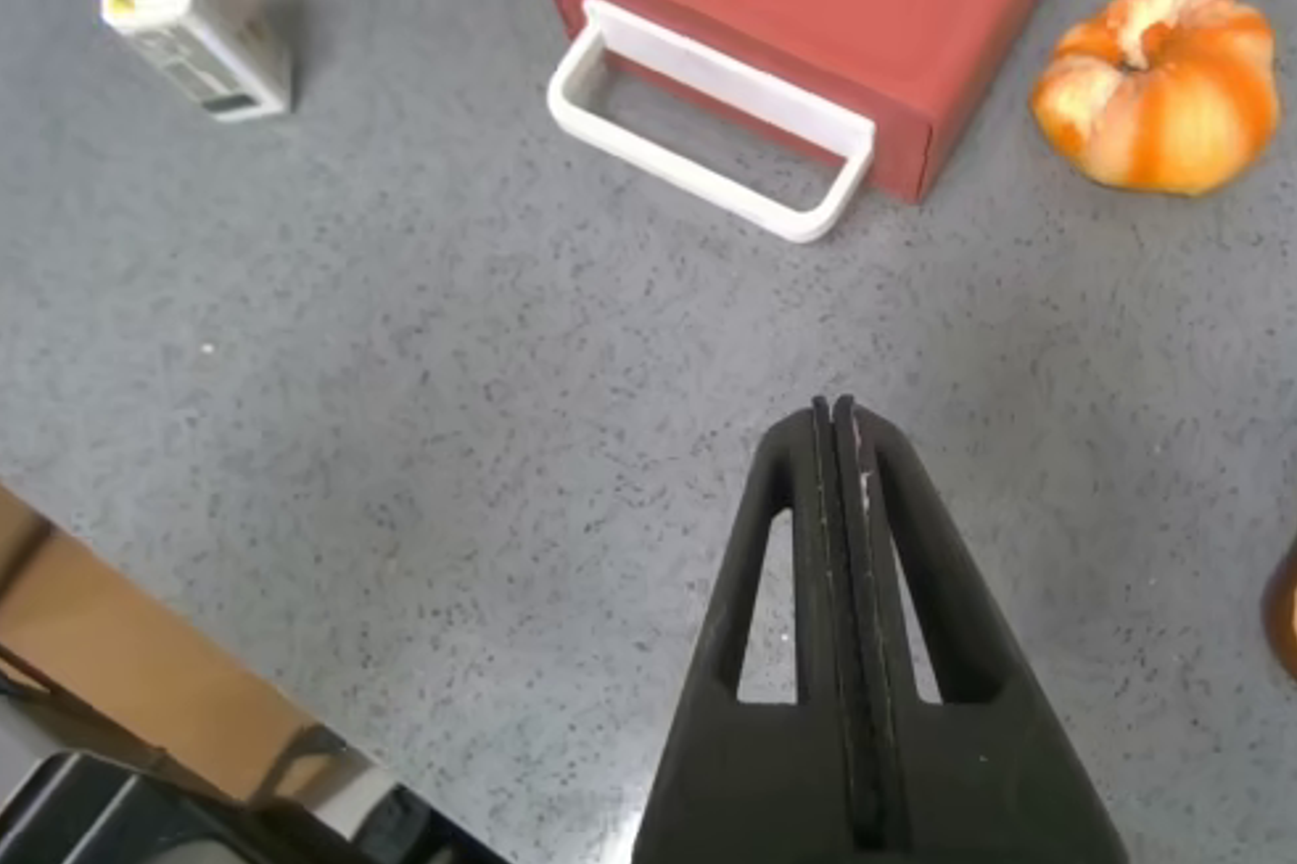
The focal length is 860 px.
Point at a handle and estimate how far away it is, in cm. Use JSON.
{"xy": [759, 93], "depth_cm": 38.1}
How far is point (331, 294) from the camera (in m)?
0.433
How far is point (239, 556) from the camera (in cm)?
40.9
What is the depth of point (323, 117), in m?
0.454
